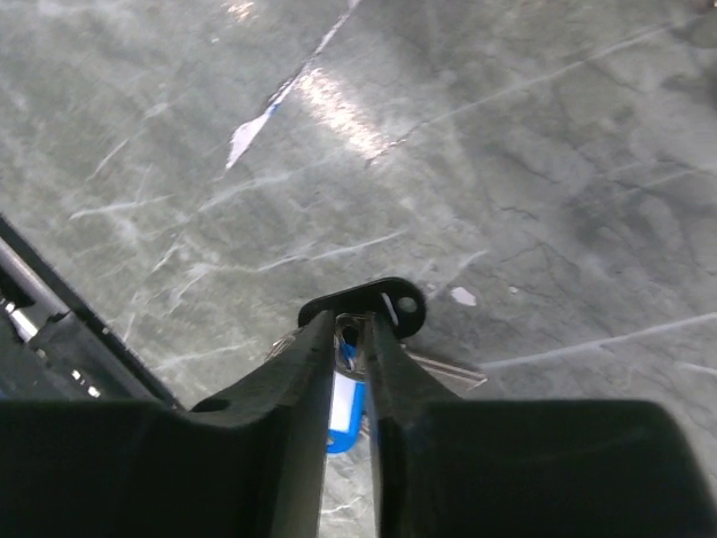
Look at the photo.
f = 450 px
**If I drew a straight line from the surface at (x=421, y=246) to the surface at (x=562, y=425), how long would it be? Reply in plain English.**
Roughly 11.1 centimetres.

**What is the distance between the camera and the surface at (x=255, y=200)? Reply in plain English.**
Somewhere near 15.5 centimetres.

**Checking: how far is the surface at (x=530, y=18) from my camera right now? Reply in plain English.**
It's 11.2 centimetres away.

**What's the distance to the surface at (x=308, y=18) from the camera position? Reply in plain English.**
Its depth is about 12.9 centimetres.

**What's the camera's distance to the surface at (x=421, y=246)? Reply in plain English.**
Approximately 14.1 centimetres.

